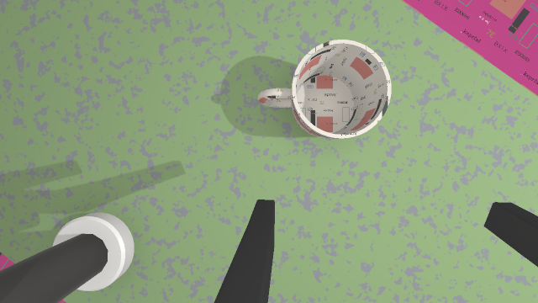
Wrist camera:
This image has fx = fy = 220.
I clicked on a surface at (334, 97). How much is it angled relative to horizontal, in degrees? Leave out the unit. 0
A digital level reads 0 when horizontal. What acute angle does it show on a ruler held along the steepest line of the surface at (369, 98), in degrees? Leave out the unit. 85
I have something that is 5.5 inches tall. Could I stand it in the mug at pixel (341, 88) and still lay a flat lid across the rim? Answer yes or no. no
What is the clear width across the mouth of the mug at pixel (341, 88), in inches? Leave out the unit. 3.2
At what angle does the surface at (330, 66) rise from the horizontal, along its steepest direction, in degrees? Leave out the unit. 84
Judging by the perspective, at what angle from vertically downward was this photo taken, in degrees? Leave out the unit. 1
